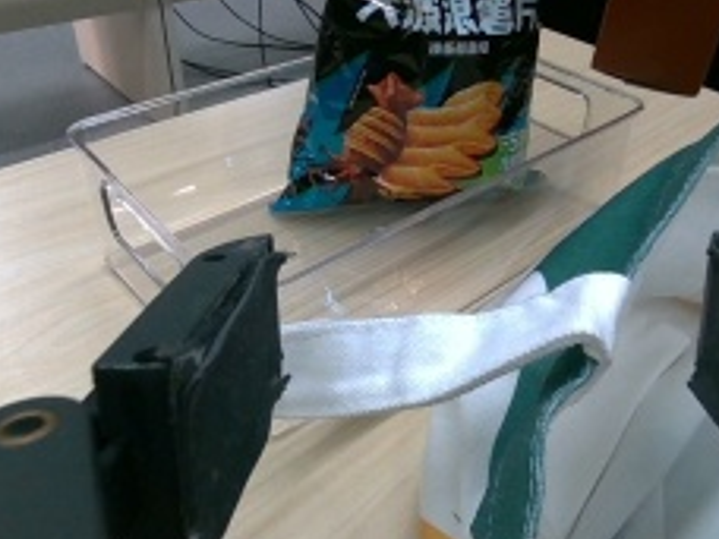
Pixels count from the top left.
Judging by depth only, is the point at <660, 458> nearer to the viewer than the white bag strap @ <449, 354>?
Options: No | Yes
No
quick q: the point at <591, 474> under 100 mm from the cam?
Options: No | Yes
No
How much distance separates the camera from the point at <408, 490>?
Options: 574 mm | 123 mm | 266 mm | 57 mm
266 mm
What's the z-distance of the point at <209, 171> from the camera?
Options: 882 mm | 435 mm | 1786 mm
435 mm
